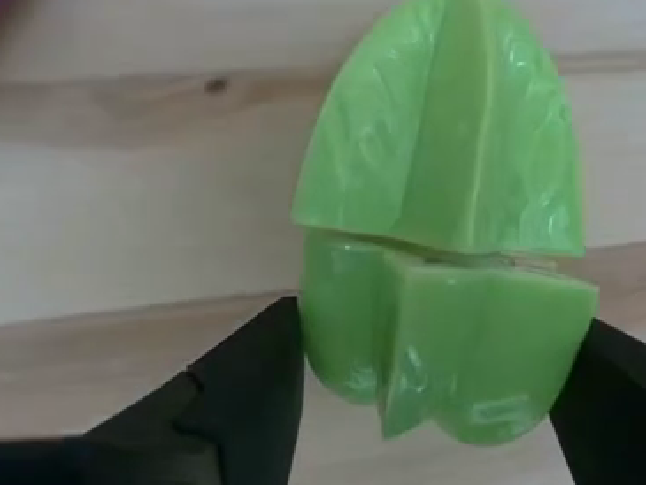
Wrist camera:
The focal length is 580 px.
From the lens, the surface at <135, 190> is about 0.12 metres away.
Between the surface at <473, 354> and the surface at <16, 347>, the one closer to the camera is the surface at <473, 354>.
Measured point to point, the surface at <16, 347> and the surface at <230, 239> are 0.05 metres apart.
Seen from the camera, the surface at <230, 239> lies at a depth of 0.12 metres.
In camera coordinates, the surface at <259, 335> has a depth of 0.09 metres.
